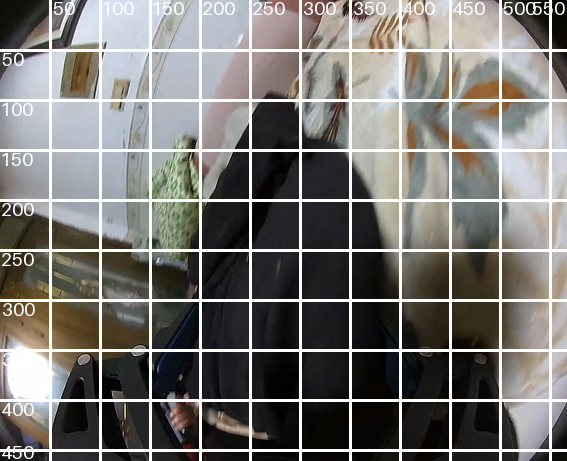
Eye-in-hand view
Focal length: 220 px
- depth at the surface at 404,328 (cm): 9.8
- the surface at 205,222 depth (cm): 41.0
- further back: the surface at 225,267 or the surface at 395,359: surface at 225,267
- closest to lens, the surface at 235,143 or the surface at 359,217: surface at 359,217
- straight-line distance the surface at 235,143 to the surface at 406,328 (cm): 46.4
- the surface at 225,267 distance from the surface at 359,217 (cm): 30.5
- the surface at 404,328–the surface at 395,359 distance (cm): 3.1
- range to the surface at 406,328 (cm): 9.7
